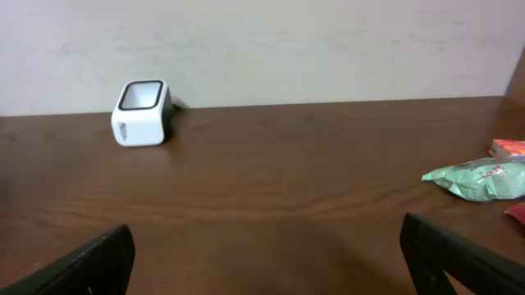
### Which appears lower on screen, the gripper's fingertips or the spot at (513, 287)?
the spot at (513, 287)

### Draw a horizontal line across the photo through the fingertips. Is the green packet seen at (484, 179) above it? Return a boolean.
true

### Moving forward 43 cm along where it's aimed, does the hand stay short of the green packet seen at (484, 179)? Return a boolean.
false

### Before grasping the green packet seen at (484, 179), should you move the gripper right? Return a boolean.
true

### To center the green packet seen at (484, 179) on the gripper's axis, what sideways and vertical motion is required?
right: 25.9 cm, then down: 9.1 cm

